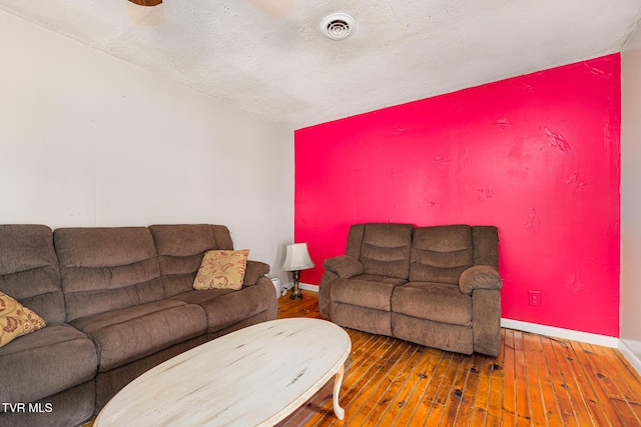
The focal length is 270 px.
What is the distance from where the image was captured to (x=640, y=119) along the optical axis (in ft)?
6.30

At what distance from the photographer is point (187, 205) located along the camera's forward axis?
9.42ft

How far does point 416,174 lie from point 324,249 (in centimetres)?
161

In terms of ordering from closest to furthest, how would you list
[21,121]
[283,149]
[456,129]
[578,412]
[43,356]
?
[43,356], [578,412], [21,121], [456,129], [283,149]

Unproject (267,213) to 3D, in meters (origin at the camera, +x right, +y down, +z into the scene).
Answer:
(-0.72, 0.00, 3.78)

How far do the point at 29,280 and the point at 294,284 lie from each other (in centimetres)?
248

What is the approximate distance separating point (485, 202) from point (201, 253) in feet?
9.37

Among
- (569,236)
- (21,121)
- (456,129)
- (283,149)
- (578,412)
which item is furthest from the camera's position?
(283,149)

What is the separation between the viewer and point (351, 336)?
252 centimetres

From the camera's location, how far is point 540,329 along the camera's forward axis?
2500 millimetres

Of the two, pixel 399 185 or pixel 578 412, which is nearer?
pixel 578 412

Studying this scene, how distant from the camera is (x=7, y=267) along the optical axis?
1618 millimetres

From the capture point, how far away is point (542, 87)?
2.53 metres

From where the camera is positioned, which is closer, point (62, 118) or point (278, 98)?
point (62, 118)

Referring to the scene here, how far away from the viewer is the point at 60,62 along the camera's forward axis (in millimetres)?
2051

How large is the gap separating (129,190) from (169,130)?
2.34 feet

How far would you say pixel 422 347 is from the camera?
231 centimetres

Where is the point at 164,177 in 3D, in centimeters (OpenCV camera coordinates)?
(-152, -35, 269)

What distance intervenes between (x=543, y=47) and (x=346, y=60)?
1.57 m

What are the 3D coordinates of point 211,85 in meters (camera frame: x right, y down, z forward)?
(-1.12, -1.32, 2.83)

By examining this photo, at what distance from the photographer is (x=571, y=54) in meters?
2.29

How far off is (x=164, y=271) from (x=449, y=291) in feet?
7.85
